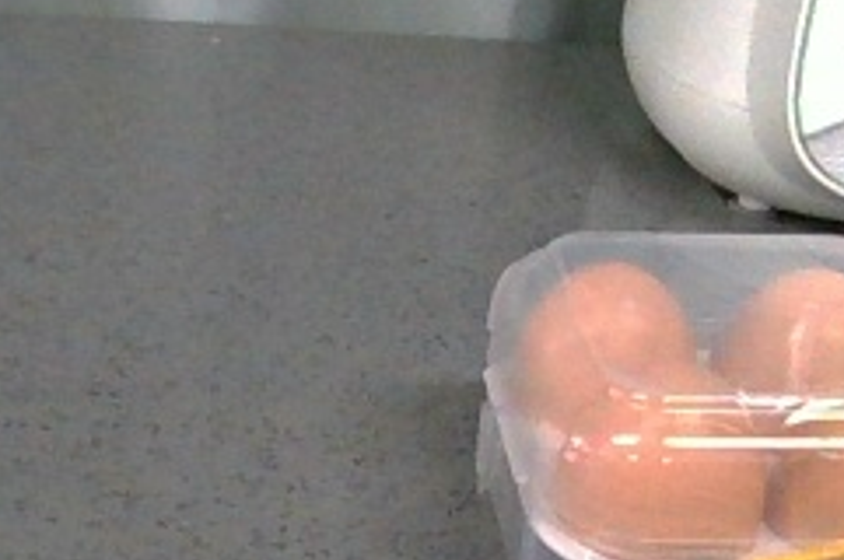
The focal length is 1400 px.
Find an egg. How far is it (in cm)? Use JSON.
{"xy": [611, 323], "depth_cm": 29.6}
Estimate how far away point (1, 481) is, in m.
0.34
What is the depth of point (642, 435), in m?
0.27
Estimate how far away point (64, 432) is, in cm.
36.6
